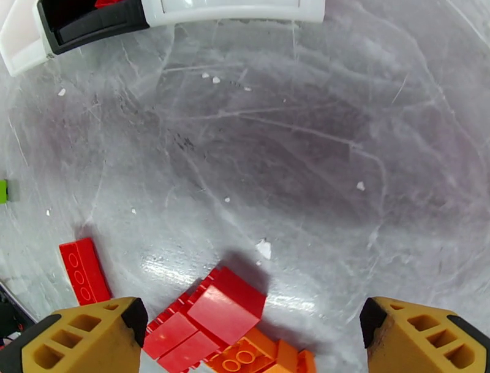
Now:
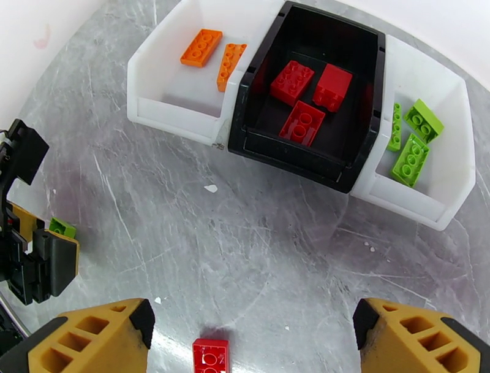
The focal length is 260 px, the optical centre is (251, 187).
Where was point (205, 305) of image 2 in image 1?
[71, 204]
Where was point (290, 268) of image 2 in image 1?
[120, 136]
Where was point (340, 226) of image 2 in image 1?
[167, 67]
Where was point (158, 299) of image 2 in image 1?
[47, 212]
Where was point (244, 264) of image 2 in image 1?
[85, 148]
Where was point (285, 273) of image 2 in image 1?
[118, 144]
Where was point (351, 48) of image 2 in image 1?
out of view
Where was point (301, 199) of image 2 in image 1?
[124, 60]
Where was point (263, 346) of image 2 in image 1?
[120, 240]
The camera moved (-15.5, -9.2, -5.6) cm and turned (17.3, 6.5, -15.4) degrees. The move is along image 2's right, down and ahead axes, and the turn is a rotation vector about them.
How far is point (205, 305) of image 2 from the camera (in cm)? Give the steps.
Match in image 1: (71, 204)
Lens distortion: too large to triangulate
Depth ≈ 22.8 cm
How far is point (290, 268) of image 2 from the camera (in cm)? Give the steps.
Match in image 1: (120, 136)
Lens distortion: too large to triangulate
Depth ≈ 23.6 cm
